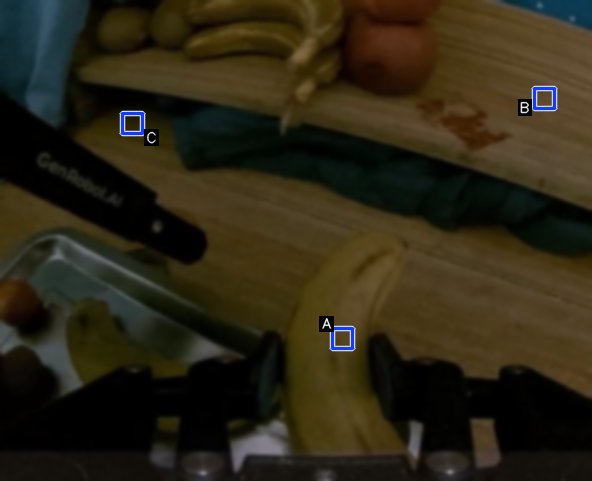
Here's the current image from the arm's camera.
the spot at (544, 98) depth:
26.1 cm
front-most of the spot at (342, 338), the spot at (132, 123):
the spot at (342, 338)
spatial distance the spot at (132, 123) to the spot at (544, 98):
37.6 cm
